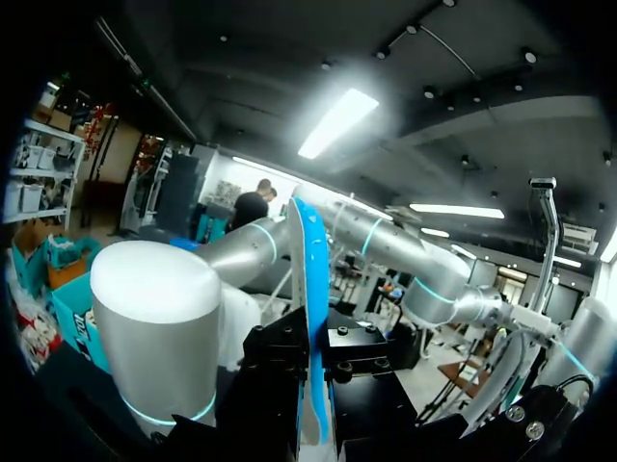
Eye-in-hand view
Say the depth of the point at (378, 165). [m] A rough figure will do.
about 3.6 m
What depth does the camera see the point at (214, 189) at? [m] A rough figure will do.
about 4.1 m
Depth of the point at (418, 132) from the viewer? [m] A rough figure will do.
about 2.0 m
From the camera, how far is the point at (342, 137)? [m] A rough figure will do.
about 3.1 m
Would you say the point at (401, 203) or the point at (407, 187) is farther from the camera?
the point at (401, 203)
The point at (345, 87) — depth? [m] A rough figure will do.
about 2.0 m
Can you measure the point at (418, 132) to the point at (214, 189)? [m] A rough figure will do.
about 4.1 m
